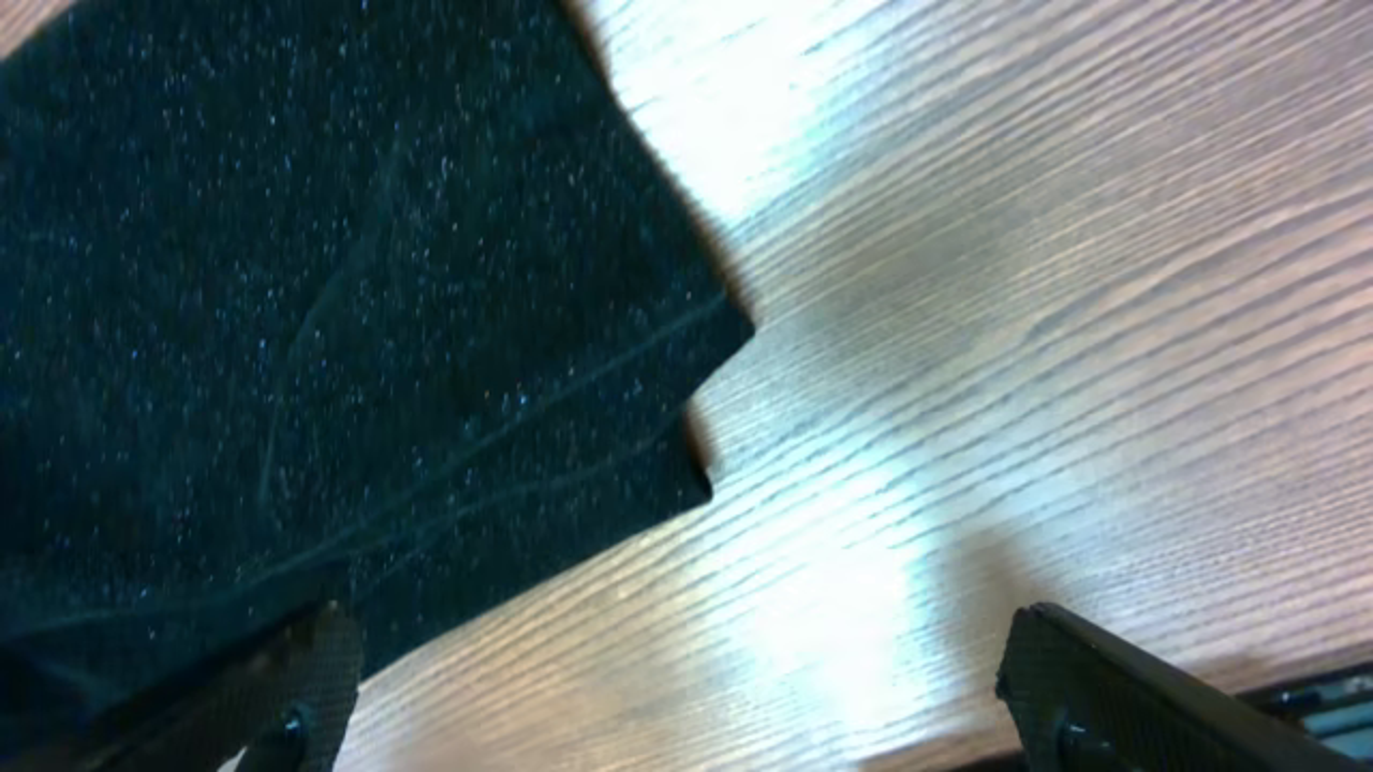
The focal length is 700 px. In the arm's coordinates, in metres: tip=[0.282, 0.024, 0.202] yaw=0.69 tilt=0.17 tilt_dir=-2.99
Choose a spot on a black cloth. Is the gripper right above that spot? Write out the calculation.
Black cloth: pixel (322, 322)
Spot straight below the gripper: (757, 299)
Gap right in the image ≈ -0.202 m
Gap up in the image ≈ -0.017 m
Image right, in the arm's axes = (cos(yaw), sin(yaw)) = (cos(0.69), sin(0.69)) = (0.771, 0.637)
Image up, in the arm's axes = (-sin(yaw), cos(yaw)) = (-0.637, 0.771)
Move = gap right * image right + gap up * image up = -0.202 * (0.771, 0.637) + (-0.017) * (-0.637, 0.771) = (-0.145, -0.142) m
Goal = tip + move = (0.282, 0.024) + (-0.145, -0.142) = (0.137, -0.118) m
Length of the move = sqrt((-0.145)^2 + (-0.142)^2) = 0.203 m
Lined up (within 0.02 m)? 0.203 >= 0.02, so no
